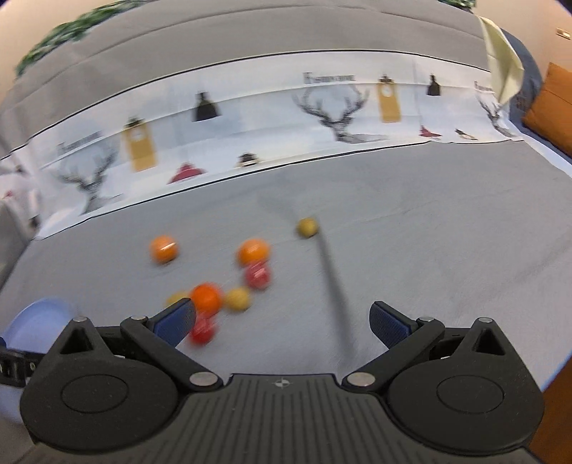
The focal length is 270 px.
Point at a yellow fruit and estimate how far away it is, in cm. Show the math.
Location: (237, 300)
Endpoints: (225, 301), (250, 297)
Span in pixels = √((250 - 225)² + (301 - 297)²) = 25 px
Real span ≈ 2.7 cm
Depth = focal length × real span / span in pixels = 270 × 2.7 / 25 = 29.2 cm
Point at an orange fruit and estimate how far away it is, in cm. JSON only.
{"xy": [163, 248], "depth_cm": 34.0}
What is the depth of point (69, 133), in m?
0.446
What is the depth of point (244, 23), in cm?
44.2
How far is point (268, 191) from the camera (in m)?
0.450
